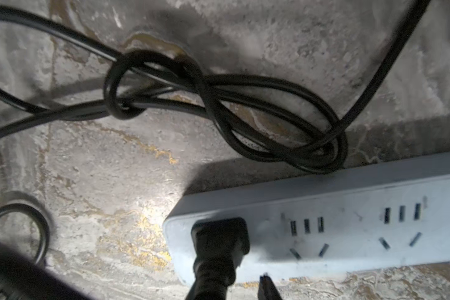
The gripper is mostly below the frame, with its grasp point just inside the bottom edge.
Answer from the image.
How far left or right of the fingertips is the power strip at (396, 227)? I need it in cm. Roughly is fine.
8 right
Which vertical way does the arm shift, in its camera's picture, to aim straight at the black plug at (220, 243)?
up
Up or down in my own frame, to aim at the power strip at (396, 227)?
up
